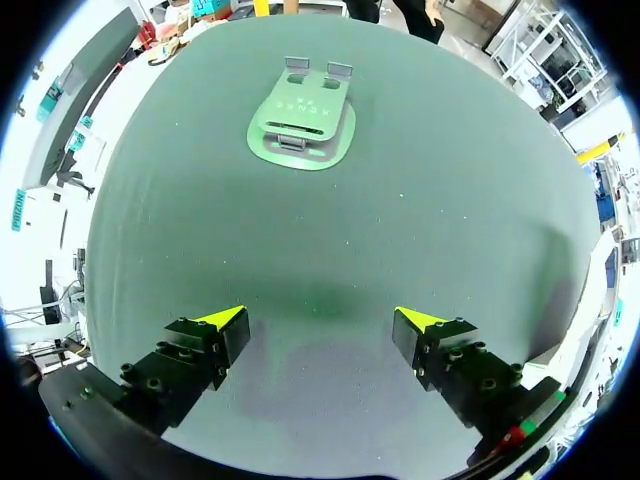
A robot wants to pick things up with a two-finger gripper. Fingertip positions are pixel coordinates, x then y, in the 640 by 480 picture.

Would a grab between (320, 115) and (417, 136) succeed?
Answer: No

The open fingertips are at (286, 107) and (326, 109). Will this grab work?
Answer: No

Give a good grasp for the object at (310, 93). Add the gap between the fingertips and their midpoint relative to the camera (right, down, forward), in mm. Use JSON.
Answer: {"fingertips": [[260, 103], [354, 119]], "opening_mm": 80, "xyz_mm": [-13, -101, 149]}

